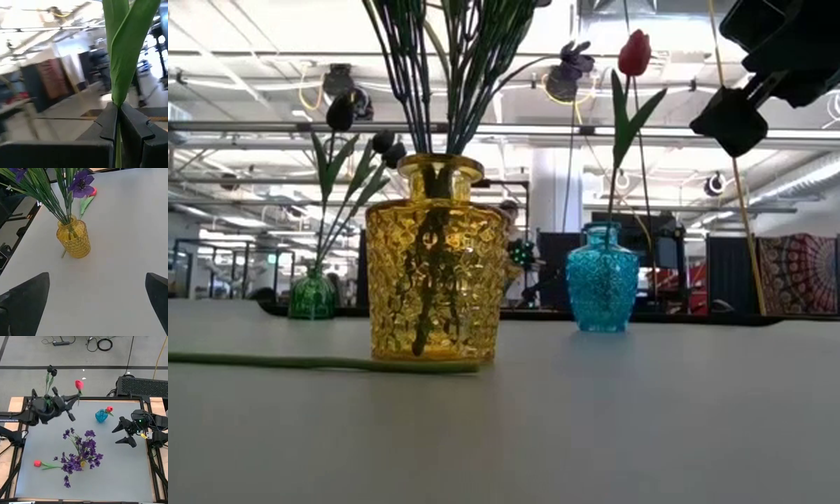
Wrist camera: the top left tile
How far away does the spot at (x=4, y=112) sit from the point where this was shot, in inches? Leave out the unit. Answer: 95.9
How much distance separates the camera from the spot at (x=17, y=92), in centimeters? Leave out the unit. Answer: 255.7
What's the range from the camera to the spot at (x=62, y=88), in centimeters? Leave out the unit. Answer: 468.4
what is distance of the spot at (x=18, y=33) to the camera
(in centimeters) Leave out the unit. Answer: 408.8
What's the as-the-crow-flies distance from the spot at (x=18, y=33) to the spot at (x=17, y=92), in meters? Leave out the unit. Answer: 2.167
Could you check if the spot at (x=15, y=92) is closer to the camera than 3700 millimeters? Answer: Yes.
